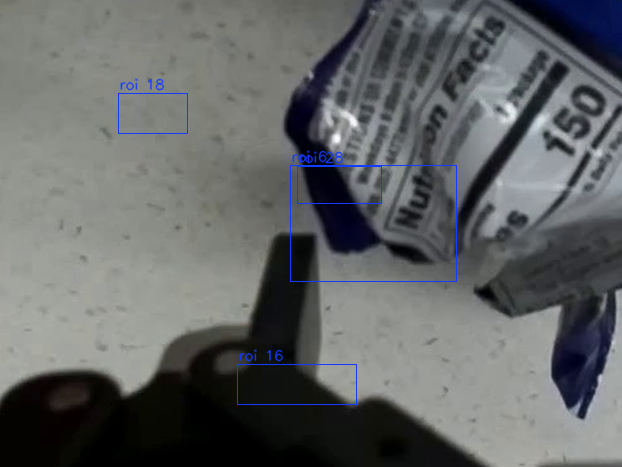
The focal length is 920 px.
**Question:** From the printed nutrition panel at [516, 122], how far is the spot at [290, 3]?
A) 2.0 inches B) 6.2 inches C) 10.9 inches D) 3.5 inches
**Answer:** D

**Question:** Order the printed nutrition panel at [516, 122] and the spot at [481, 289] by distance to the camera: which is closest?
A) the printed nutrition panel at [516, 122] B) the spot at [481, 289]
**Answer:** A

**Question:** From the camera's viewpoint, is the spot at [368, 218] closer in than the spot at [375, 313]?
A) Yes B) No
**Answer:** A

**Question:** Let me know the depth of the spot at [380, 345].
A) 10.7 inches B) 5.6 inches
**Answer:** A

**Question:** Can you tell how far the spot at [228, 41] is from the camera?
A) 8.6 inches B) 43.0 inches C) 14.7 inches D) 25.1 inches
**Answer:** A

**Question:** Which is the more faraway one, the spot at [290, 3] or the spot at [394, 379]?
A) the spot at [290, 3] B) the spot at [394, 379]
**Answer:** B

